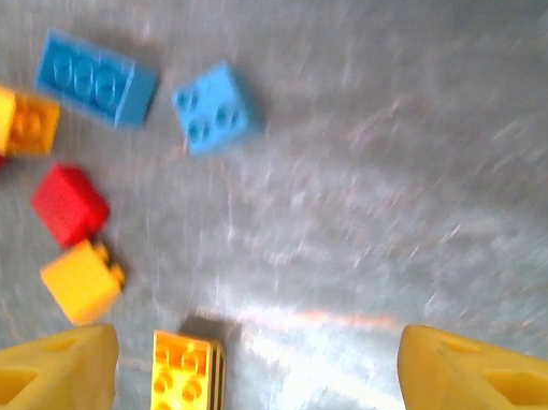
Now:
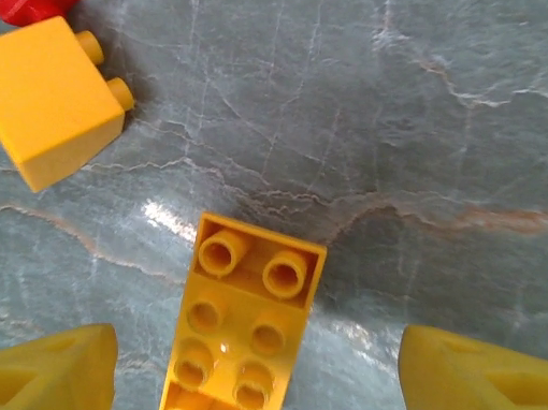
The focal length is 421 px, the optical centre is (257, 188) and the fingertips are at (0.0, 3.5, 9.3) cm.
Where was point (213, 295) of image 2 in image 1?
[162, 376]
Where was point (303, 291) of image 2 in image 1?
[203, 368]
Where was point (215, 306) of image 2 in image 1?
[162, 381]
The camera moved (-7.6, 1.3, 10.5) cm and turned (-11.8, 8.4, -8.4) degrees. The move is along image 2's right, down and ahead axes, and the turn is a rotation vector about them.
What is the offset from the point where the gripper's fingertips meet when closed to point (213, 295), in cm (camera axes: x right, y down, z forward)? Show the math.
In image 1: (162, 376)
Lens distortion: small
Without the rotation = (162, 376) rotated by (11.8, -8.4, 8.4) degrees = (83, 266)
Parallax in x = 83 - 213 = -130 px
Pixels from centre = 83 - 257 = -174 px
Depth = (focal length × move right - pixels from centre × move ahead) / parallax = (421 × (-7.6) - (-174) × 10.5) / (-130) = (-3199.6 - (-1827)) / (-130) = -1372.6 / (-130) = 10.6 cm
Right of the camera = (x - centre x) × depth / focal length = (213 - 257) × 10.6 / 421 = -1.1 cm
Down from the camera = (y - centre y) × depth / focal length = (295 - 188) × 10.6 / 421 = 2.7 cm
From the fingertips = (right, down, depth) - fingertips = (-1.1, 2.7, 10.6) - (0.0, 3.5, 9.3) = (-1.1, -0.8, 1.3) cm
Is that point where the fingertips would close? maybe
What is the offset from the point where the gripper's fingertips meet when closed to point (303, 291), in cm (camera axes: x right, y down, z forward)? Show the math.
In image 1: (203, 368)
Lens distortion: small
Without the rotation = (203, 368) rotated by (11.8, -8.4, 8.4) degrees = (125, 263)
Parallax in x = 125 - 303 = -178 px
Pixels from centre = 125 - 257 = -132 px
Depth = (focal length × move right - pixels from centre × move ahead) / parallax = (421 × (-7.6) - (-132) × 10.5) / (-178) = (-3199.6 - (-1386)) / (-178) = -1813.6 / (-178) = 10.2 cm
Right of the camera = (x - centre x) × depth / focal length = (303 - 257) × 10.2 / 421 = 1.1 cm
Down from the camera = (y - centre y) × depth / focal length = (291 - 188) × 10.2 / 421 = 2.5 cm
From the fingertips = (right, down, depth) - fingertips = (1.1, 2.5, 10.2) - (0.0, 3.5, 9.3) = (1.1, -1.0, 0.9) cm
Is that point where the fingertips would close? maybe
